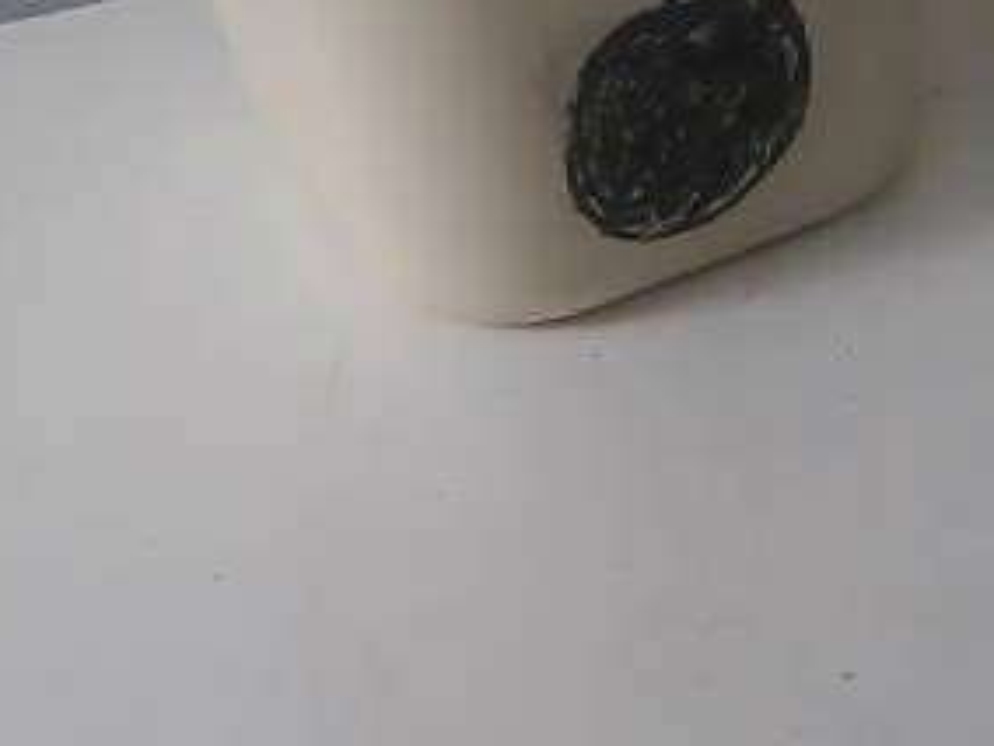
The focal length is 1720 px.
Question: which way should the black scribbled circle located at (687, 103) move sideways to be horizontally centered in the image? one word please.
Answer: left

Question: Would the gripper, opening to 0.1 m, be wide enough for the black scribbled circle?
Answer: yes

